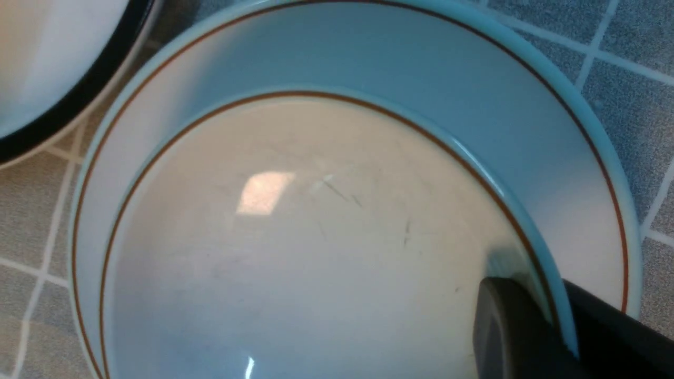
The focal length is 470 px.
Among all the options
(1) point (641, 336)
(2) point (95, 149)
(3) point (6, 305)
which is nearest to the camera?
(1) point (641, 336)

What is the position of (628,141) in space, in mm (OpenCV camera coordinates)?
(94, -17, 155)

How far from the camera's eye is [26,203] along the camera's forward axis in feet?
0.58

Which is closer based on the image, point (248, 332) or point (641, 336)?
point (641, 336)

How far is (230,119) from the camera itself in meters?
0.12

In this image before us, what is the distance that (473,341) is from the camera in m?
0.12

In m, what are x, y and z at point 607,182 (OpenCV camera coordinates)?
(0.079, -0.004, 0.141)

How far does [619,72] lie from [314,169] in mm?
106

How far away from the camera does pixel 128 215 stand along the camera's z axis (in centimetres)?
13.4

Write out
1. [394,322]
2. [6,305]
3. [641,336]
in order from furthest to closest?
1. [6,305]
2. [394,322]
3. [641,336]

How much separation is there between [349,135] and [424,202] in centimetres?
2.5

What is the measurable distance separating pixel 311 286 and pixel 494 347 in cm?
5.2

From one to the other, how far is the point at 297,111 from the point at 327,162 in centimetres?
1.5

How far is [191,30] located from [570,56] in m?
0.12

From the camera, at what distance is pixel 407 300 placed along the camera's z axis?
0.13 metres

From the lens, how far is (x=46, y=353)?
0.599 ft

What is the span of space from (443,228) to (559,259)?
0.161 feet

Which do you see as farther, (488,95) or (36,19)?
(36,19)

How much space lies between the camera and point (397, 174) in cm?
12.0

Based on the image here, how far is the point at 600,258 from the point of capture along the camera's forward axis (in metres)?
0.14

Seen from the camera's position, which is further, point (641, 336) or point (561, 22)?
point (561, 22)

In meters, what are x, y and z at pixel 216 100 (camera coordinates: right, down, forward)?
(-0.039, -0.030, 0.151)

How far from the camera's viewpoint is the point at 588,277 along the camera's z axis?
0.14 m
